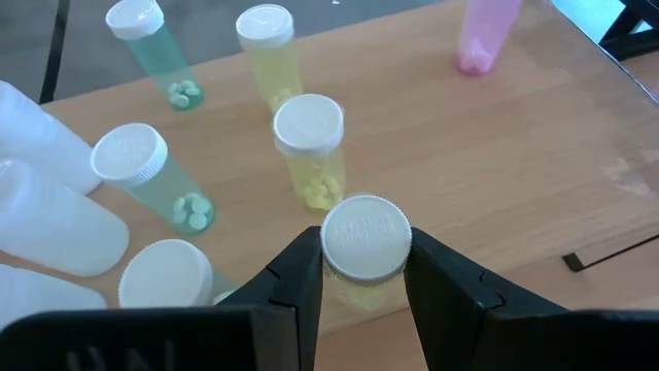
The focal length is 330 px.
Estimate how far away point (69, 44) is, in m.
1.994
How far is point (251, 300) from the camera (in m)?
0.063
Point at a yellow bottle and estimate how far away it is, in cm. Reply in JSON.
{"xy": [264, 25], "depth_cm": 15.7}
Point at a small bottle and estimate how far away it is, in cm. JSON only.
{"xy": [136, 17], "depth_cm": 17.1}
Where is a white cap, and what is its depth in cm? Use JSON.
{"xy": [365, 230], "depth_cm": 9.7}
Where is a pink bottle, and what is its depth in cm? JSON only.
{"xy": [490, 15], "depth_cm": 17.9}
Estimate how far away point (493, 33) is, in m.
0.189
